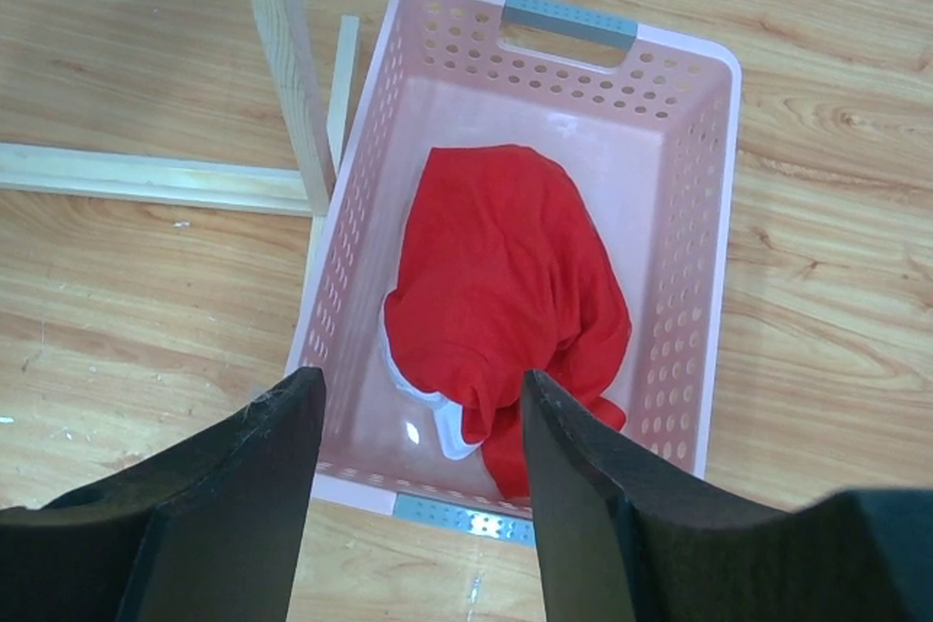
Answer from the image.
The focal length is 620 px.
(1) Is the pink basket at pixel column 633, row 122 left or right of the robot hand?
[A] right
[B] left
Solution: [A] right
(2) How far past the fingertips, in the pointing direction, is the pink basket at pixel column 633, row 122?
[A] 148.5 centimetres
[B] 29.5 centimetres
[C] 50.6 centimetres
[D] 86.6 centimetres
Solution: [B] 29.5 centimetres
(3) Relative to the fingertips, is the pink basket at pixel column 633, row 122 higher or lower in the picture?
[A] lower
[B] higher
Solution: [B] higher
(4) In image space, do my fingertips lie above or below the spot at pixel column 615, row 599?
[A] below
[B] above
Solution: [B] above
